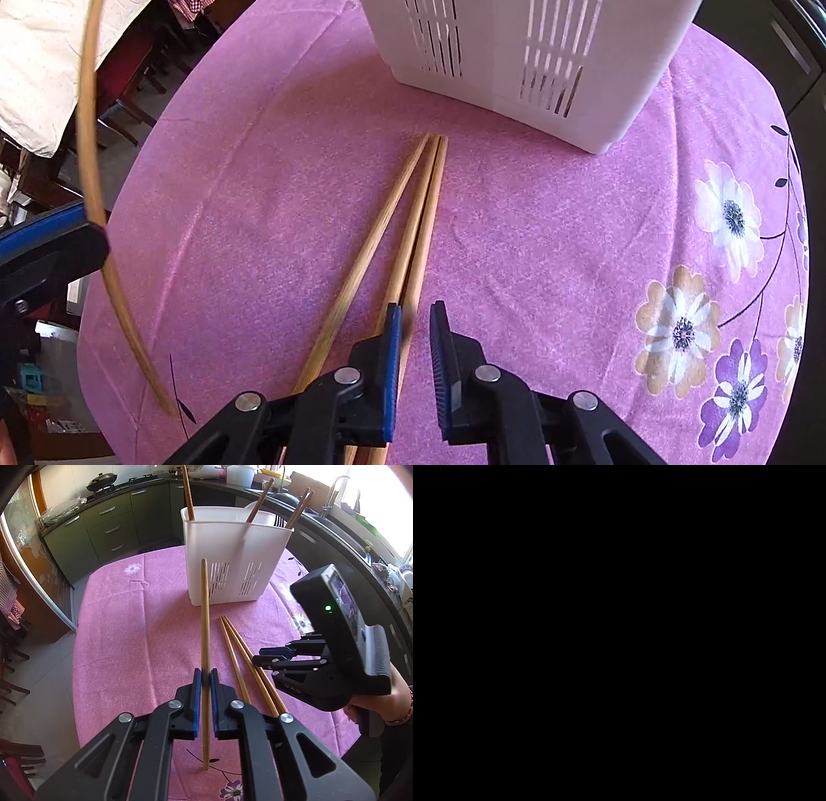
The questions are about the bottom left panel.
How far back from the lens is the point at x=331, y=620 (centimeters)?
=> The point at x=331, y=620 is at a depth of 8.1cm.
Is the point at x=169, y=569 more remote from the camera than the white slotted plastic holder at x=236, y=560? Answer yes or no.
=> yes
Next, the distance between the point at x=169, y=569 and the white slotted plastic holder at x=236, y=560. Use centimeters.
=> From the point at x=169, y=569 to the white slotted plastic holder at x=236, y=560 it is 18.4cm.
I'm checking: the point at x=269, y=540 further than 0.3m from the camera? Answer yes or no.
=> no
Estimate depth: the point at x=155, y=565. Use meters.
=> The depth of the point at x=155, y=565 is 0.331m.
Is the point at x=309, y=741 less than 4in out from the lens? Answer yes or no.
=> yes
